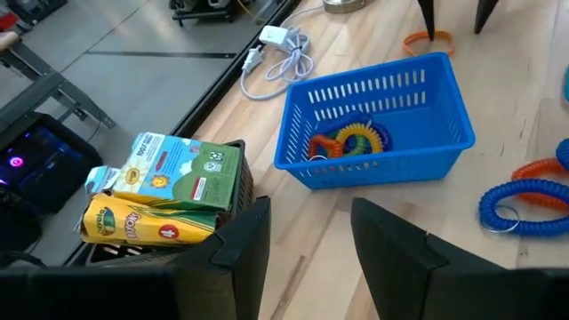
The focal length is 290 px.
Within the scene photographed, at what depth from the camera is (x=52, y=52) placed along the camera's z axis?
4.06 metres

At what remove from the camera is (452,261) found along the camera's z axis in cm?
6.1

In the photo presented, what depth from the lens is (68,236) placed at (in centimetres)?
175.3

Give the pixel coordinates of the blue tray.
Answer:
(372, 120)

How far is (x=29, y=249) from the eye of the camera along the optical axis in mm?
1795

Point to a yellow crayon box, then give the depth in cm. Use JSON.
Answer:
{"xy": [133, 222], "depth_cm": 21.6}

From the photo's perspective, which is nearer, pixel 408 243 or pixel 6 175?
pixel 408 243

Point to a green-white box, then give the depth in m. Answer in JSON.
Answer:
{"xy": [178, 169], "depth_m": 0.259}

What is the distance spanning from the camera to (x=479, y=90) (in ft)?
0.95

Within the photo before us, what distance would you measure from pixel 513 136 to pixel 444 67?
85mm

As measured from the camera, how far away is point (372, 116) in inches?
12.32

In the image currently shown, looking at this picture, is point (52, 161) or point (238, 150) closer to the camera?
point (238, 150)

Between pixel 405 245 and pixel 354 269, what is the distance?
0.576 feet

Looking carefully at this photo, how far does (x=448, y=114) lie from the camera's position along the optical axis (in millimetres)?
241

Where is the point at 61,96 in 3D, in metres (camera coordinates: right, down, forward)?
(-1.900, -0.558, 2.402)

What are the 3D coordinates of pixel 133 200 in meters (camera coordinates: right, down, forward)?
(-0.126, 0.031, 0.237)

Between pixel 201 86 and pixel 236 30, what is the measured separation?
77.2cm

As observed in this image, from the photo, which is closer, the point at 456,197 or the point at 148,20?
the point at 456,197

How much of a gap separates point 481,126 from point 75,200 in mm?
2374

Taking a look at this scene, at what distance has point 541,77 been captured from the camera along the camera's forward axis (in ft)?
0.89
